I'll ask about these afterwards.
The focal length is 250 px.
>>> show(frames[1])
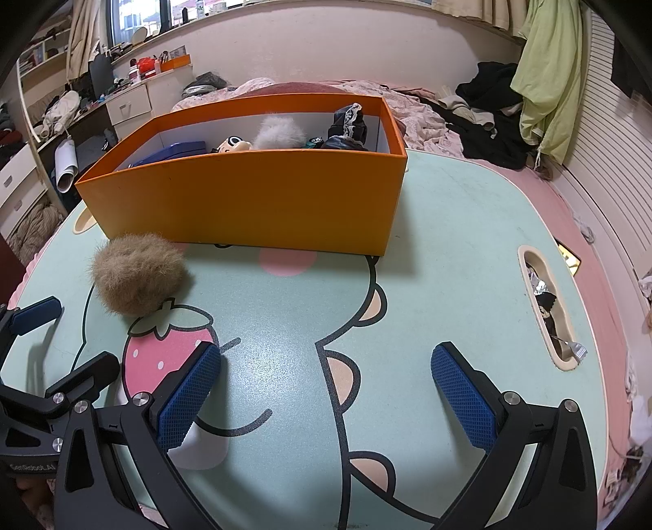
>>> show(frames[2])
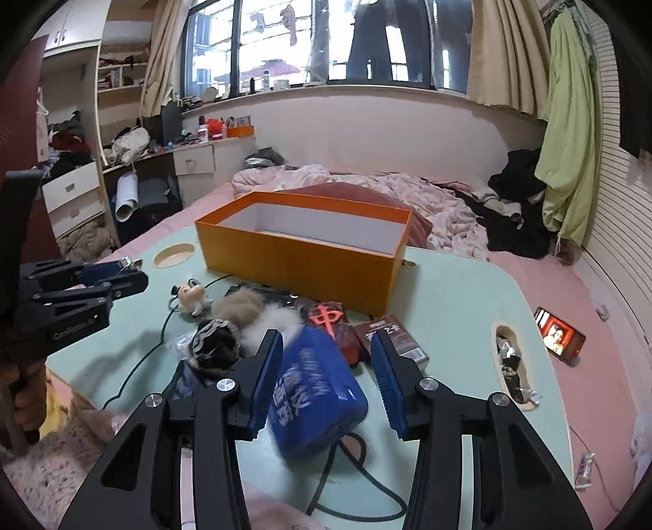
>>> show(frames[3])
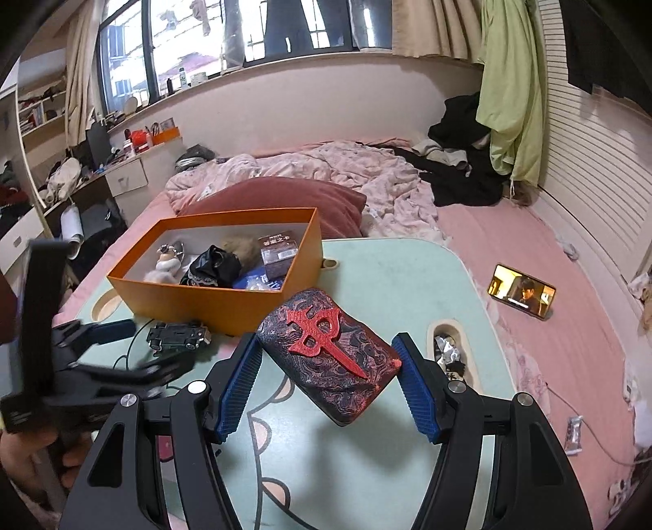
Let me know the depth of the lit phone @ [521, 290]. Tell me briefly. The camera is 0.399 m from the lit phone @ [521, 290].
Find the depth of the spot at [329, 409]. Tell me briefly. About 0.083 m from the camera.
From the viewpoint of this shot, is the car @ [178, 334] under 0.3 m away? Yes.
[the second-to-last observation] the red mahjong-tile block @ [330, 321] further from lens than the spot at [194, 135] No.
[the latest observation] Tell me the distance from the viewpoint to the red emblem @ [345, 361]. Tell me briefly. It's about 0.091 m away.
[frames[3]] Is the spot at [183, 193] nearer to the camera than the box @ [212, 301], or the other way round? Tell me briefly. Pretty sure it's the box @ [212, 301].
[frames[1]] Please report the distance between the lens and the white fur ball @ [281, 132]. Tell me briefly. It's roughly 0.198 m from the lens.
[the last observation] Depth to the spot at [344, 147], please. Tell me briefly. The camera is 1.047 m from the spot at [344, 147].
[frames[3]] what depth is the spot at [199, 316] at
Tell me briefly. It's roughly 0.210 m from the lens.
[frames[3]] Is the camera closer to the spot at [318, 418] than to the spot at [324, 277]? Yes.
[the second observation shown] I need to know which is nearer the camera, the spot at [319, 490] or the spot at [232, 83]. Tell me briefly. The nearer one is the spot at [319, 490].
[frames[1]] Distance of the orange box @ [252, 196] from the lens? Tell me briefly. Its depth is about 0.129 m.
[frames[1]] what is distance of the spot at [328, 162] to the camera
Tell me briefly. 0.108 m.
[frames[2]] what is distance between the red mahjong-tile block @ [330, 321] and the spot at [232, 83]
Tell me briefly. Estimated: 1.917 m.
